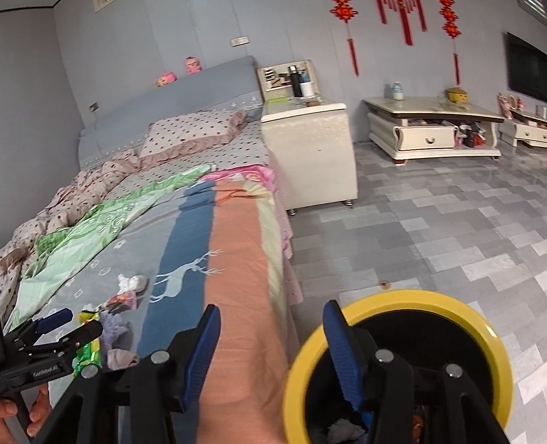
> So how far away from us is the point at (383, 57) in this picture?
1.84 m
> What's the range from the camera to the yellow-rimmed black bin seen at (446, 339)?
0.25 m
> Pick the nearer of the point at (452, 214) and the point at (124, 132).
the point at (452, 214)
